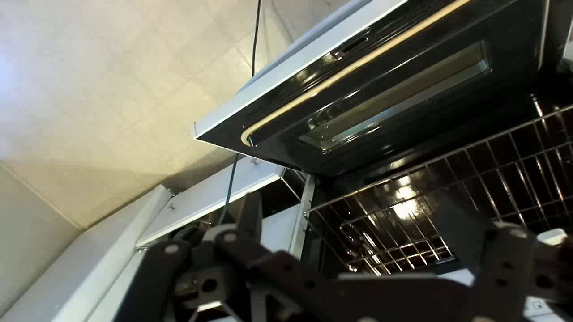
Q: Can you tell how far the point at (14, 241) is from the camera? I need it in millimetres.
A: 1804 millimetres
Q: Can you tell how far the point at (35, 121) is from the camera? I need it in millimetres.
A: 1714 millimetres
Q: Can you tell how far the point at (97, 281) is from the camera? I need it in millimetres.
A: 1272 millimetres
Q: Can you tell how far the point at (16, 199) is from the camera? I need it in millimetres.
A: 1918 millimetres
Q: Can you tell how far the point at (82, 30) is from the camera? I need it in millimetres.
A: 1374 millimetres
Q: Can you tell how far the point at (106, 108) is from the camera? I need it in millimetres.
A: 1580 millimetres
